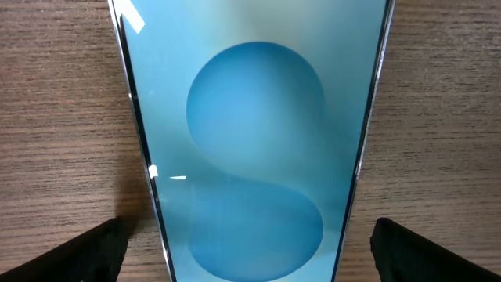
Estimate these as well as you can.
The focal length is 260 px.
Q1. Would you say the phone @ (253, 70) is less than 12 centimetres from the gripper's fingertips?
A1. yep

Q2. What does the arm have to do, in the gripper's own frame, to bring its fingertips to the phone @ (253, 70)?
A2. 0.2 centimetres right, then 5.8 centimetres up, then 0.5 centimetres forward

